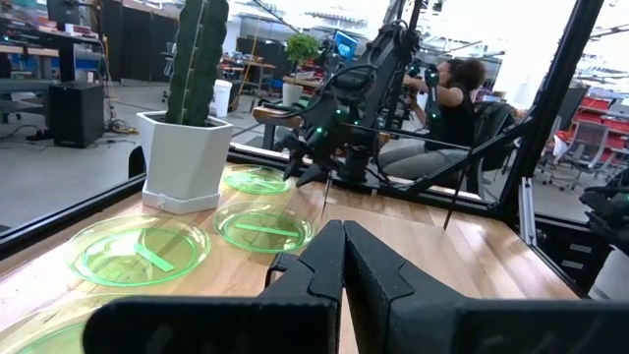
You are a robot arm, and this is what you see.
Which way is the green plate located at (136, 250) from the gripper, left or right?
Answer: The answer is left.
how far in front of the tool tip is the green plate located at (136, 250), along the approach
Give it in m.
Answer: Around 0.248 m forward.
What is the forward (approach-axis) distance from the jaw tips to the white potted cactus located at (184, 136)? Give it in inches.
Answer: Looks like 14.2 in.
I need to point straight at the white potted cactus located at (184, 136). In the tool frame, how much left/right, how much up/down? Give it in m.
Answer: Move 0.206 m left and 0.043 m down.
